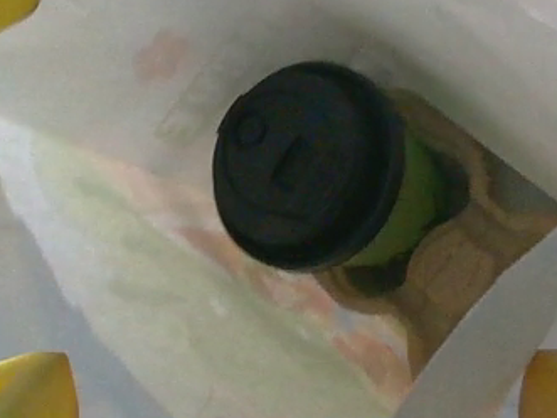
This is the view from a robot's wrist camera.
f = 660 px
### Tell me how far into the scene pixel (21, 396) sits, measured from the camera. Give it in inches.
It's 3.2in away.

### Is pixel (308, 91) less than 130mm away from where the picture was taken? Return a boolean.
False

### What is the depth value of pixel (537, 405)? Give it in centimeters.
Its depth is about 9.0cm.

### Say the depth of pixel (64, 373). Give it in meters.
0.094m.

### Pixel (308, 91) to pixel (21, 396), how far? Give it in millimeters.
Around 168mm.

